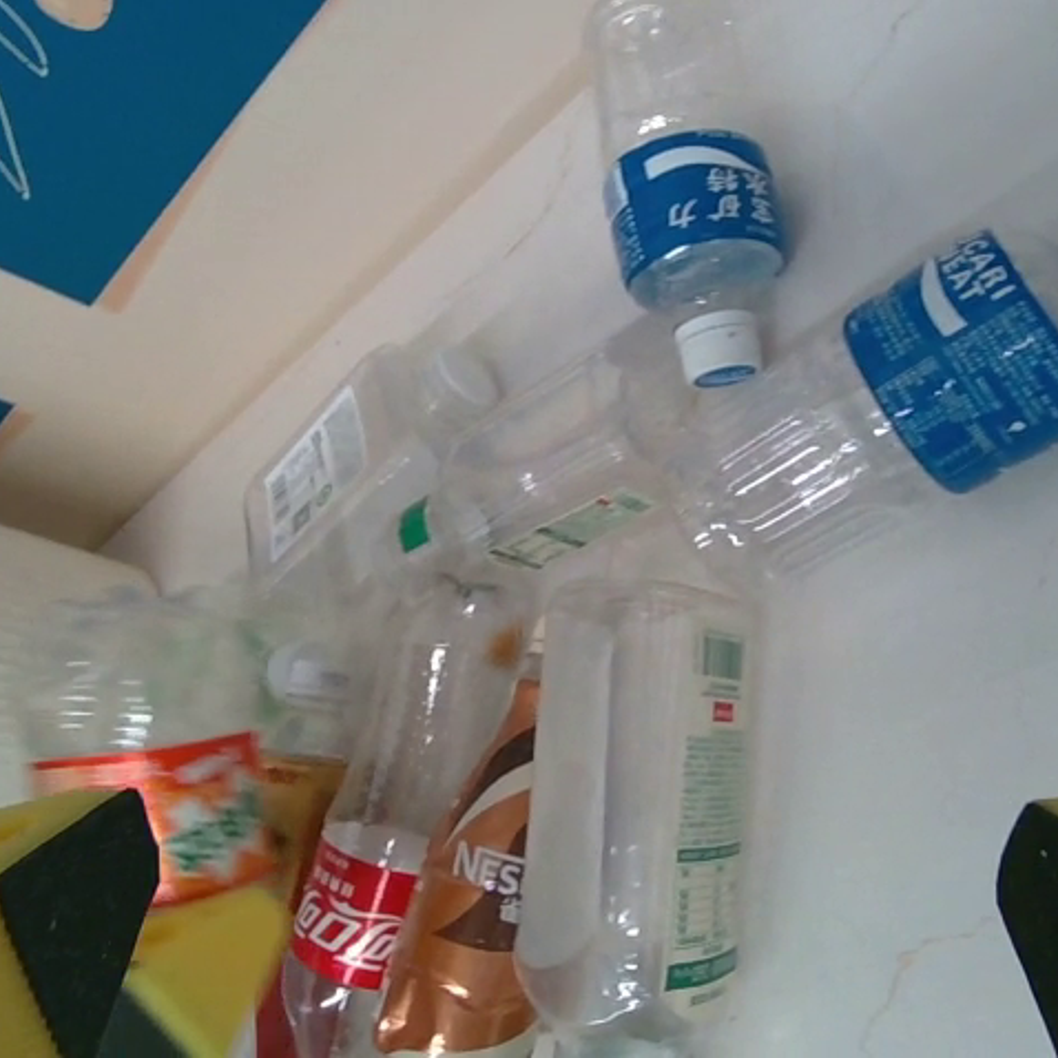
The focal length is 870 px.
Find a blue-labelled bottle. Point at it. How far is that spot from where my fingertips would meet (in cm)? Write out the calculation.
Where the fingertips would meet: pixel (577, 837), depth ≈ 9.4 cm
Blue-labelled bottle: pixel (689, 195), depth ≈ 31.7 cm
Ahead = object depth − fingertip depth = 31.7 − 9.4 = 22.3 cm
Right of the fingertips ≈ 4.4 cm
Down from the fingertips ≈ -15.4 cm
Straight-line distance = √(ahead² + right² + down²) = √(22.3² + 4.4² + (-15.4)²) = 27.5 cm
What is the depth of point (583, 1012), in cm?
25.0
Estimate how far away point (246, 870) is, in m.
0.236
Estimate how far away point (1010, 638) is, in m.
0.254
